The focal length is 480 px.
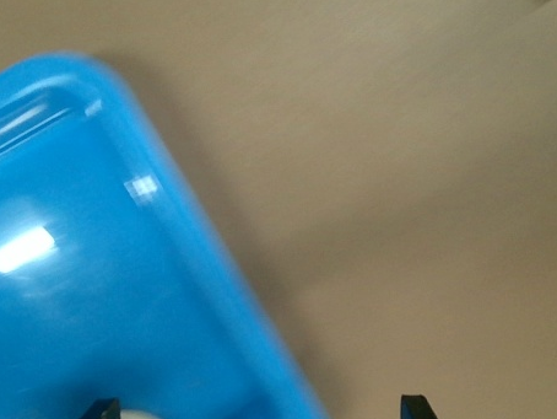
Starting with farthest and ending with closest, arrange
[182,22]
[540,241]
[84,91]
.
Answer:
1. [540,241]
2. [182,22]
3. [84,91]

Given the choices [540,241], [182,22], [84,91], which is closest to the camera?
[84,91]

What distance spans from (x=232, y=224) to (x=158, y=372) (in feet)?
0.32

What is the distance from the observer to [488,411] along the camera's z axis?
28.8 centimetres

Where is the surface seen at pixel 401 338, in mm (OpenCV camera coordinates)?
(74, 78, 281)

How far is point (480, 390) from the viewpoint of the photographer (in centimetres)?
28.6

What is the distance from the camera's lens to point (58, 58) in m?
0.23

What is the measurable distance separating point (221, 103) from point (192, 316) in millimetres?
120

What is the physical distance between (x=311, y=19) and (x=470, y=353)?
0.22 meters

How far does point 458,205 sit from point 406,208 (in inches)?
1.22

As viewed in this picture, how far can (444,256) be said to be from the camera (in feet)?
0.91

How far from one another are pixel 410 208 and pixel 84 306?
0.19 metres

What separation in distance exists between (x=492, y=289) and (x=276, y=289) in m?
0.13

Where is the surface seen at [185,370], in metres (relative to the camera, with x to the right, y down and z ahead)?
(-0.054, 0.093, 0.271)

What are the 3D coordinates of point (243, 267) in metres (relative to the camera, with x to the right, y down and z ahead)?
(-0.020, 0.033, 0.271)

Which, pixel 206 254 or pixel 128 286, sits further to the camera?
pixel 128 286

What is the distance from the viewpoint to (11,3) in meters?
0.25

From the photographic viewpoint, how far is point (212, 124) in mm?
264

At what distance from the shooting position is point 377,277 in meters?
0.28

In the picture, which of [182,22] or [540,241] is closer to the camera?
[182,22]

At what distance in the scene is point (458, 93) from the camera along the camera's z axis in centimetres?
27.0

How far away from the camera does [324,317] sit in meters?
0.28

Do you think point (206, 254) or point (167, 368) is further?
point (167, 368)
